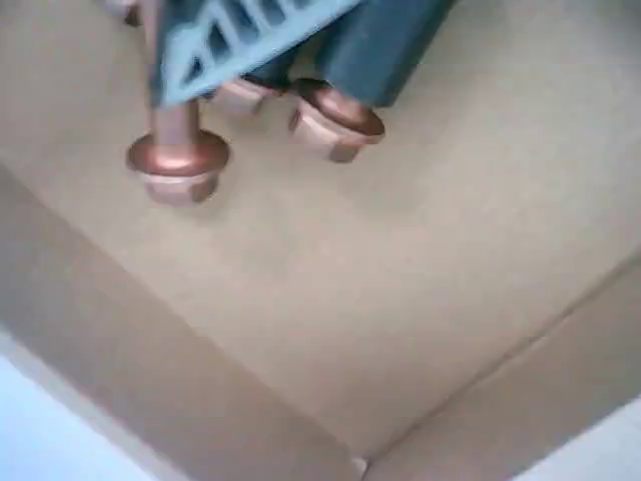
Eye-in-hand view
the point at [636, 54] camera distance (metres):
0.120
